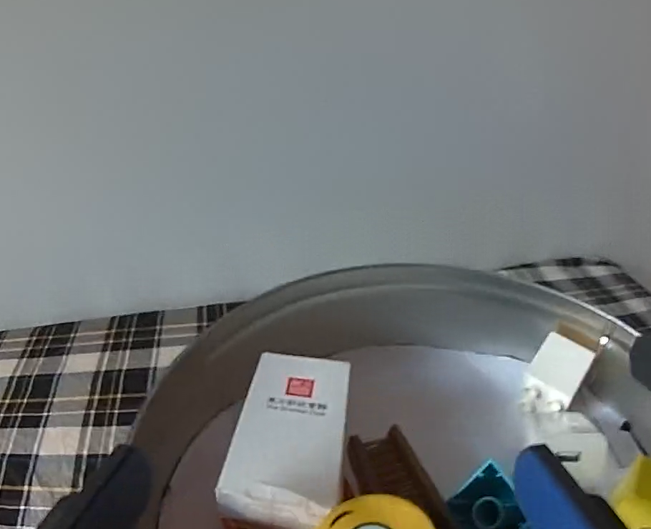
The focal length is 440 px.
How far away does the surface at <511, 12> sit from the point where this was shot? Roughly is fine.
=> Depth: 290 mm.
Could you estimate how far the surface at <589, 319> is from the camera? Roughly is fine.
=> About 222 mm from the camera.
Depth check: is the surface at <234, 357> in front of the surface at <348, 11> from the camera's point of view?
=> yep
